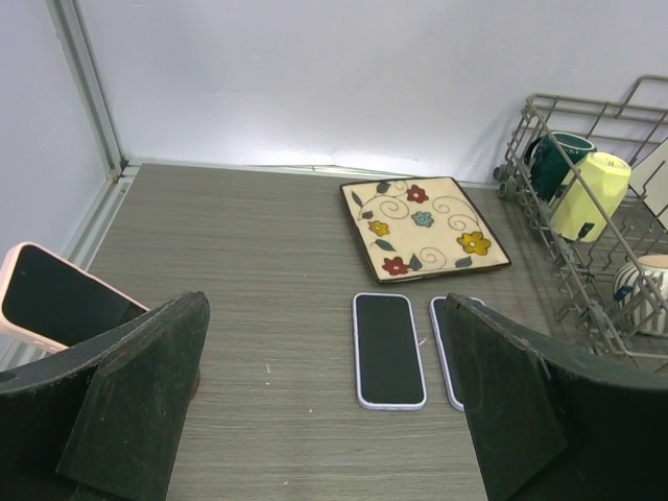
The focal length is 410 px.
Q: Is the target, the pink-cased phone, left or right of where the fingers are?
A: left
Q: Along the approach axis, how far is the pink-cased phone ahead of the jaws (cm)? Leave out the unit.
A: 4.8
